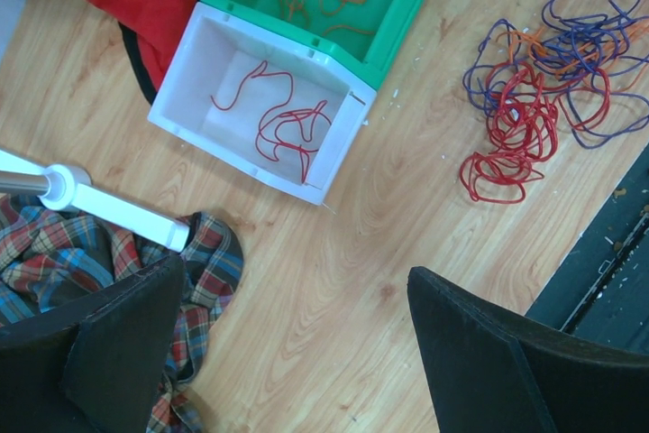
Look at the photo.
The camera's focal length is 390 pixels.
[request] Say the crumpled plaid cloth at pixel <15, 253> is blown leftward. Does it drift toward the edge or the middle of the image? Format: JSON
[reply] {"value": "the edge"}
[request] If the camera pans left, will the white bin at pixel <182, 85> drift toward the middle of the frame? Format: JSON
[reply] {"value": "yes"}
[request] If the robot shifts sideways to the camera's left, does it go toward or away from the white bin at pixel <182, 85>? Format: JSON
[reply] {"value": "toward"}
